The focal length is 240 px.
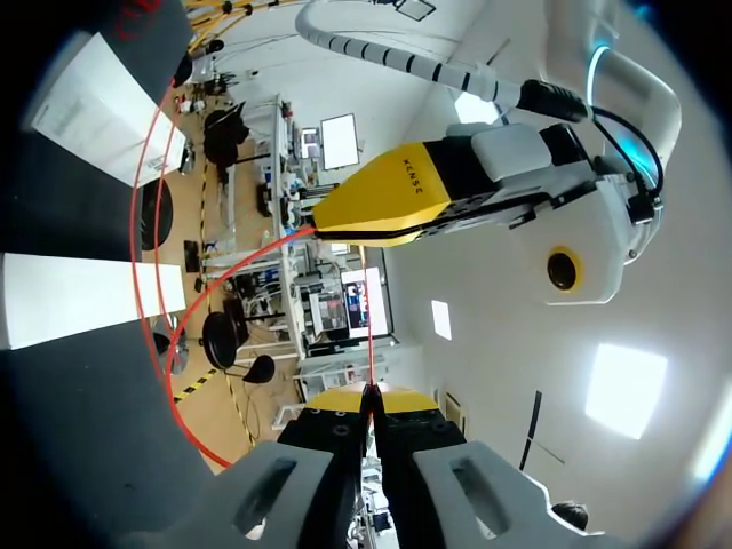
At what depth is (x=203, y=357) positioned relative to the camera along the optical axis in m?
1.403

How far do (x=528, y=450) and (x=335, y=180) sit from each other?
19.884 feet

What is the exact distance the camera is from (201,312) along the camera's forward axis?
152.1cm

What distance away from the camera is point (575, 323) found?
4.059 feet

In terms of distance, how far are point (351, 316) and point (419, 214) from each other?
212.3cm

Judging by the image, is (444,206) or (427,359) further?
(427,359)

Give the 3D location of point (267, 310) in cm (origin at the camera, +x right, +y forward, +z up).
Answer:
(-134.4, 287.3, -39.0)

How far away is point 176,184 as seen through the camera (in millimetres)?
1222

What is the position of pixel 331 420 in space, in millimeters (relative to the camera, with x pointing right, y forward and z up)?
(-13, 67, -45)

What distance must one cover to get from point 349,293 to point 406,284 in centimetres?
322.8

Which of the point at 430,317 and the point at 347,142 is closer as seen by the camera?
the point at 347,142

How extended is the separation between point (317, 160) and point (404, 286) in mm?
3309

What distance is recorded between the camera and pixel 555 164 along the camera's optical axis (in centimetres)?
7.1

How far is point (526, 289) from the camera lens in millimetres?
1781

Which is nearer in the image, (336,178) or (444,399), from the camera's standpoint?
(444,399)

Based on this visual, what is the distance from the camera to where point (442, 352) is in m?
3.793

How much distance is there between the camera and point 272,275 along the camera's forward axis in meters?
3.083

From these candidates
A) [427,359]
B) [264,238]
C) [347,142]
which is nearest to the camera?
[347,142]

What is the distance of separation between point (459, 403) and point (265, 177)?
496.2cm

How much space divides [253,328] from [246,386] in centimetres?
74.2

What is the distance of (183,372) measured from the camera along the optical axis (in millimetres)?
1109

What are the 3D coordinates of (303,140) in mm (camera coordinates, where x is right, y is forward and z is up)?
(-695, 2089, 1422)

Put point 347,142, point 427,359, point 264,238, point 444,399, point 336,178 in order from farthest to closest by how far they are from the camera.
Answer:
1. point 336,178
2. point 427,359
3. point 444,399
4. point 264,238
5. point 347,142
